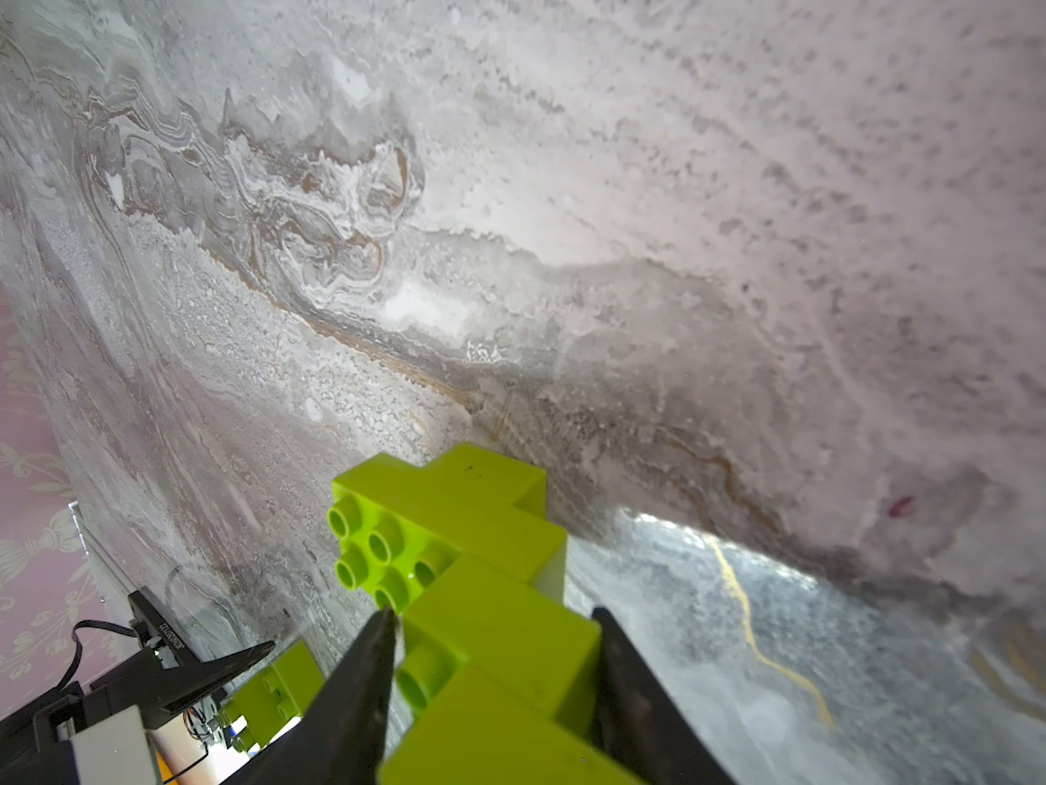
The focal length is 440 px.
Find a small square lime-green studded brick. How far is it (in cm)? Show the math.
Location: (480, 619)
Endpoints: (402, 628), (598, 655)
Size in the image = sqrt((598 - 402)^2 + (655 - 628)^2) = 198 px
Physical size ≈ 3.5 cm
Depth = focal length * physical size / size in the image = 440 * 3.5 / 198 = 7.8 cm
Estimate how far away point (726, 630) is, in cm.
10.9
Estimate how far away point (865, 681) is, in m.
0.095
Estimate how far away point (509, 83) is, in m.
0.103
